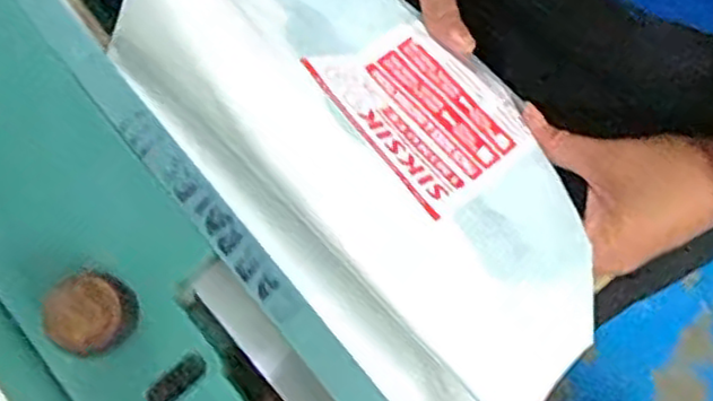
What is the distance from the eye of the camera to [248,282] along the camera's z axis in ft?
1.068

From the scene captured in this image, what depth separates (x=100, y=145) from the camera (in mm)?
341

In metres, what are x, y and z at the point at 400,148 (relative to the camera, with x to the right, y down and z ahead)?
(0.020, -0.024, 0.347)

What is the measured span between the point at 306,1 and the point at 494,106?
11.4 cm

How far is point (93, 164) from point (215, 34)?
8.0 centimetres

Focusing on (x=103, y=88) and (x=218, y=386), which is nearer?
(x=218, y=386)

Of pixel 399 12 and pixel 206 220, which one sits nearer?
pixel 206 220

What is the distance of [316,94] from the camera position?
34.9cm

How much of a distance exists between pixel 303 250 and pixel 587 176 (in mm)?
160

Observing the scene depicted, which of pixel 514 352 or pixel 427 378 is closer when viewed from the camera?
pixel 514 352

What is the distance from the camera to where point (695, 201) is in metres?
0.386

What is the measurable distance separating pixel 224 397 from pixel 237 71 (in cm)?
14.4

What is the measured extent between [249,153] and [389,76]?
0.281 ft

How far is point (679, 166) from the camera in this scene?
38.9 centimetres

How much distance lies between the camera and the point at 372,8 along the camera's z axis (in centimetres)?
40.6

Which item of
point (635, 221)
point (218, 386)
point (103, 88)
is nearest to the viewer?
point (218, 386)

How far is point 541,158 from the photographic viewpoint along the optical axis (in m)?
0.385

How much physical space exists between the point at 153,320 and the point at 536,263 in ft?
0.561

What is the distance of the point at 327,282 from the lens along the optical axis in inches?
14.41

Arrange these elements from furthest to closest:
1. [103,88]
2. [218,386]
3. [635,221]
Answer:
[635,221]
[103,88]
[218,386]

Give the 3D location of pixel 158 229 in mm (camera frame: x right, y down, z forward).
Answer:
(-86, 13, 330)

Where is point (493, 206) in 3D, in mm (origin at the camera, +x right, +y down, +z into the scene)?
(65, 3, 359)

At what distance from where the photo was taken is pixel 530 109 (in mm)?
414
